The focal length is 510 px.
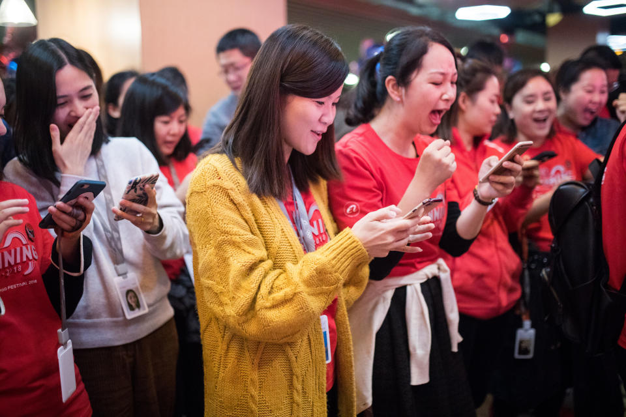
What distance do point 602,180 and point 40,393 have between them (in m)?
1.89

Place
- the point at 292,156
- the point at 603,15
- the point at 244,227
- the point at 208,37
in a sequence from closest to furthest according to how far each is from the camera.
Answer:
the point at 244,227 → the point at 292,156 → the point at 208,37 → the point at 603,15

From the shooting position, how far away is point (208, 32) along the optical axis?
4.16 m

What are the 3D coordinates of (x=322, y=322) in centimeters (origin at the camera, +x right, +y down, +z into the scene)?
(3, 34, 153)

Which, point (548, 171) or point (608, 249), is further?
point (548, 171)

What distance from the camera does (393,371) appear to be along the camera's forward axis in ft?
5.86

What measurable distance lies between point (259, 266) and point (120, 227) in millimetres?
725

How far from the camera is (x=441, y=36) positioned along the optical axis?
189 centimetres

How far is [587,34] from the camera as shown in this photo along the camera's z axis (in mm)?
6957

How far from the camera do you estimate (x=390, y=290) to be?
182 cm

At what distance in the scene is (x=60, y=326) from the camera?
5.03 ft

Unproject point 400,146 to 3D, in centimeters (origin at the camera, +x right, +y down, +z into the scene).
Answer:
(33, -23, 191)

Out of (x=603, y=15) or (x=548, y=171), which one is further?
(x=603, y=15)

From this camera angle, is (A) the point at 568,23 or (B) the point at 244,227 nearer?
(B) the point at 244,227

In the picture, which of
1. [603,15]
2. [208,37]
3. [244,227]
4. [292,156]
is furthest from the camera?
[603,15]

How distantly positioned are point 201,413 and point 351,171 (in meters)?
1.37

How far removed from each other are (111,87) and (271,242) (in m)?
2.23

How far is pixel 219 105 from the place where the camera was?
3617 millimetres

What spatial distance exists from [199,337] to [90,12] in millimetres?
3371

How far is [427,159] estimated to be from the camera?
63.6 inches

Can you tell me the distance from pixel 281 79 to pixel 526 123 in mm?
1809

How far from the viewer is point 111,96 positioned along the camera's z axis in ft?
10.3

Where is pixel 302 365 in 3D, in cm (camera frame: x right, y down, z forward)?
(-3, 43, 140)
